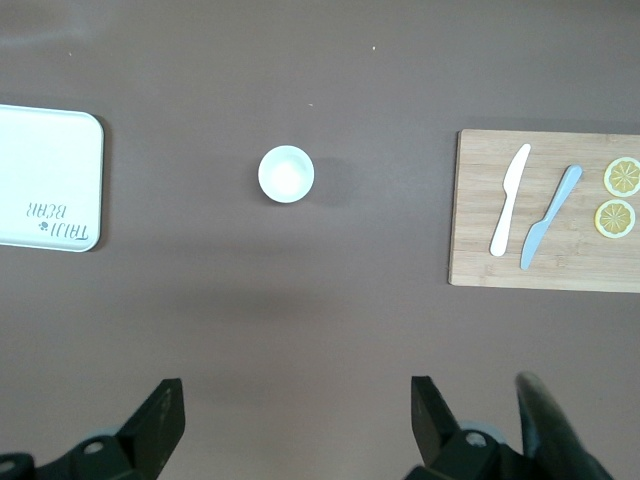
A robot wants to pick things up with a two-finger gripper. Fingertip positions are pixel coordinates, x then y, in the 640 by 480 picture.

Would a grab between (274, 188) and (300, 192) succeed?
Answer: No

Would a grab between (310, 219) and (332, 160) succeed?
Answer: No

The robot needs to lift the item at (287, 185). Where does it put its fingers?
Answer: [[272, 201], [306, 149]]

